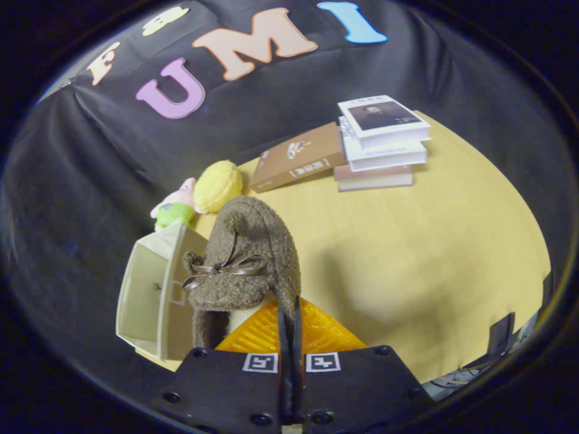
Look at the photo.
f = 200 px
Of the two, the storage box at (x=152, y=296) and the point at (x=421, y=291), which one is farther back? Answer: the storage box at (x=152, y=296)
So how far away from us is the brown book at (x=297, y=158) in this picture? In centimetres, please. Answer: 46.7 centimetres
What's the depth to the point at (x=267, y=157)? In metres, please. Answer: 0.566 metres
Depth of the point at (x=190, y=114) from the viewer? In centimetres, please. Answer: 64.6 centimetres
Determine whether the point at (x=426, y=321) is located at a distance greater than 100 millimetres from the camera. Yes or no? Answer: yes
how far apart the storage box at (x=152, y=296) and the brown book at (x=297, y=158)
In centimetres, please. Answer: 52.5 centimetres
